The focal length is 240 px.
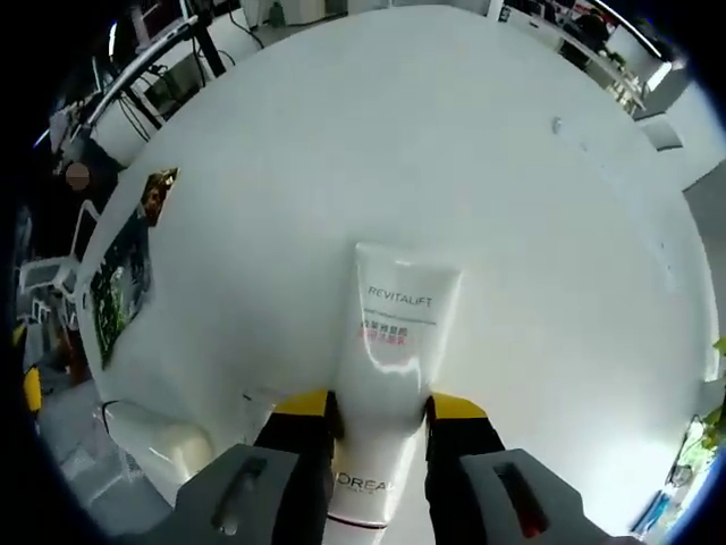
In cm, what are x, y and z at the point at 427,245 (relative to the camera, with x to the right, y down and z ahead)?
(2.9, -2.3, 13.8)

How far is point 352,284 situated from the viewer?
122 millimetres

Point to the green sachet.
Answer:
[114, 290]

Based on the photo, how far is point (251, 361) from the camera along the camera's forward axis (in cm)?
12.3

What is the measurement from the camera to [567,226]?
145 mm

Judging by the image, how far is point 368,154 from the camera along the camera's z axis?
153mm

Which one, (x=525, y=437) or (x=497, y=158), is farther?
(x=497, y=158)

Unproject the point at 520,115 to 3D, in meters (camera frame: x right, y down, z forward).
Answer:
(0.149, -0.178, 0.172)

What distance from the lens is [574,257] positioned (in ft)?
0.46

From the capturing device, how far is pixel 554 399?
0.12 meters

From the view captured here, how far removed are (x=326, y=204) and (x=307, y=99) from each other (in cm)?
13.0

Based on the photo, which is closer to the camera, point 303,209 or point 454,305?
point 454,305

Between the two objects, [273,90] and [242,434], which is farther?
[273,90]

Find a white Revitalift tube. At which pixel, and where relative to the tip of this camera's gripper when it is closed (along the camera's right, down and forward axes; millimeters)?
[388, 341], offset (-7, -30, -23)

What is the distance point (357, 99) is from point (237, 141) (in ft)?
0.37

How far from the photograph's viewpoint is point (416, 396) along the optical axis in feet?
0.33

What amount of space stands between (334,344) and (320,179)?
0.349 ft

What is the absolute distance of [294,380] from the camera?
4.77 inches

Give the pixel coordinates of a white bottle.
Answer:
[153, 434]

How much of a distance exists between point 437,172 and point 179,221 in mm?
206
